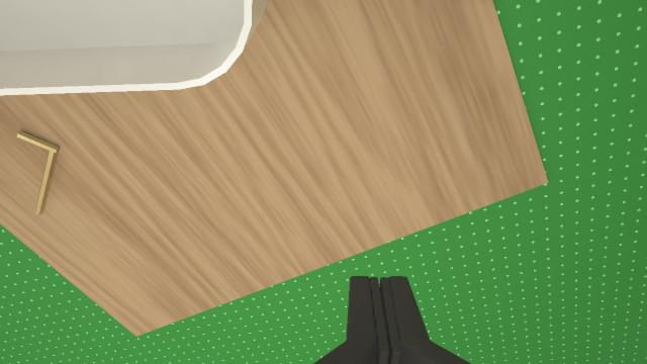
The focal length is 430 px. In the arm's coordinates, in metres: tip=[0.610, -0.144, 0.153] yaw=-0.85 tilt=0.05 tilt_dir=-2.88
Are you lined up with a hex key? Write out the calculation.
Hex key: at (47, 167)
Where the gripper would land: (357, 105)
Error right in the picture ≈ -0.172 m
Error up in the picture ≈ -0.040 m
Picture right, in the arm's axes = (cos(yaw), sin(yaw)) = (cos(-0.85), sin(-0.85)) = (0.660, -0.751)
Picture up, in the arm's axes = (-sin(yaw), cos(yaw)) = (0.751, 0.660)
Move = error right × picture right + error up × picture up = -0.172 × (0.660, -0.751) + (-0.040) × (0.751, 0.660) = (-0.144, 0.103) m
Target = tip + move = (0.610, -0.144) + (-0.144, 0.103) = (0.466, -0.041) m
Distance to move = √((-0.144)² + 0.103²) = 0.177 m
Lined up (within 0.02 m)? 0.177 ≥ 0.02, so no
